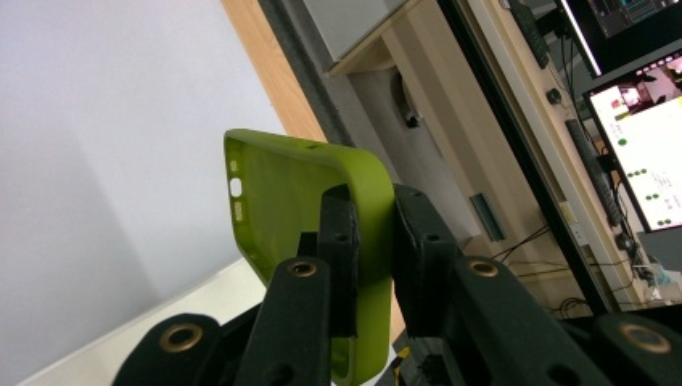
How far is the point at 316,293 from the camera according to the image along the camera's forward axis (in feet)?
0.21

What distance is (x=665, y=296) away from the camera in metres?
1.42

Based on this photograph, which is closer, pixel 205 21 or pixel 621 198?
pixel 205 21

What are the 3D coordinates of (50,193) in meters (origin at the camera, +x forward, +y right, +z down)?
(0.291, -0.243, 0.001)

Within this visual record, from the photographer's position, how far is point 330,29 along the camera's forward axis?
5.094ft

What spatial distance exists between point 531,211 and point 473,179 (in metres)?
0.24

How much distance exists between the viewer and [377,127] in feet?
5.89

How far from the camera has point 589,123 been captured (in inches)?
59.30

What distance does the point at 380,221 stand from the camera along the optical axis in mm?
91

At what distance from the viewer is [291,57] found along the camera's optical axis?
60.56 inches

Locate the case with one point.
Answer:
(311,217)

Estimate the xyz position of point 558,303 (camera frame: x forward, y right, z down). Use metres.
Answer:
(1.348, 0.850, 0.430)

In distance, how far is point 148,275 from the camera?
1.046ft

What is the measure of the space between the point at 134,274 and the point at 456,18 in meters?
0.99

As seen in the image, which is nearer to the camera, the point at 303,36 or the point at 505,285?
the point at 505,285

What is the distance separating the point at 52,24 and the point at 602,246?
1.48 meters

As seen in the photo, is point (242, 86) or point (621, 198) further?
point (621, 198)

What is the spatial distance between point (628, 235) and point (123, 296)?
1.66 meters
